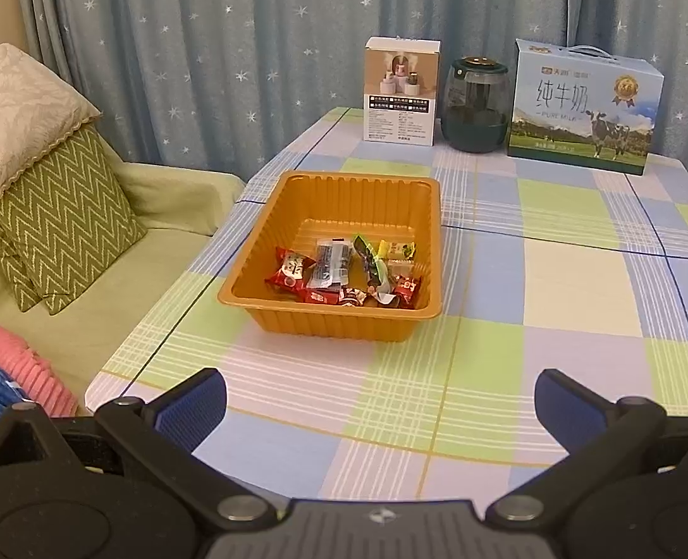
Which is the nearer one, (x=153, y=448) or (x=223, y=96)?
(x=153, y=448)

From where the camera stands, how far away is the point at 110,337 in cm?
94.0

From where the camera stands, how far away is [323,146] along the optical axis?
84.6 centimetres

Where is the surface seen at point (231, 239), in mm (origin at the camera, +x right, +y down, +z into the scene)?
(-154, -53, 628)

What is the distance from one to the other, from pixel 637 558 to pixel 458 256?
1.811ft

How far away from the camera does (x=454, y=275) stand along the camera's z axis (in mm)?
555

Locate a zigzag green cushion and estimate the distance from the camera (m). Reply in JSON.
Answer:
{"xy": [62, 218], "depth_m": 1.000}

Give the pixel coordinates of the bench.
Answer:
[172, 269]

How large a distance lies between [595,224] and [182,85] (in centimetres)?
108.8

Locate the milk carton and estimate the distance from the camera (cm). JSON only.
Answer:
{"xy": [582, 106], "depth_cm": 70.6}

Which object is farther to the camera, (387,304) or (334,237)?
(334,237)

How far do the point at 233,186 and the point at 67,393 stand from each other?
0.65 m

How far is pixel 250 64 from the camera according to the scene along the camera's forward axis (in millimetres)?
1052

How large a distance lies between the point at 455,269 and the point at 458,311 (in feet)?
0.24

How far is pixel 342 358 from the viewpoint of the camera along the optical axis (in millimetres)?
463

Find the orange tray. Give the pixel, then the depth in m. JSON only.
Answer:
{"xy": [267, 251], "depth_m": 0.537}

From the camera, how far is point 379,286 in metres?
0.50

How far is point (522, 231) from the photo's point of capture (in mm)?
618

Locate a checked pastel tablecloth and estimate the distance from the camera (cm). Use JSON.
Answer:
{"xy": [582, 267], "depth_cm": 55.0}

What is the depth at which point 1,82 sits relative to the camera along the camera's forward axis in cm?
86.9

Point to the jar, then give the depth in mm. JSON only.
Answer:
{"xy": [473, 106], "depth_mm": 771}

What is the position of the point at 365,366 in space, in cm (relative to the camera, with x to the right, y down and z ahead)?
(2.0, 8.4, 45.4)

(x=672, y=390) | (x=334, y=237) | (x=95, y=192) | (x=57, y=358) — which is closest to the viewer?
(x=672, y=390)
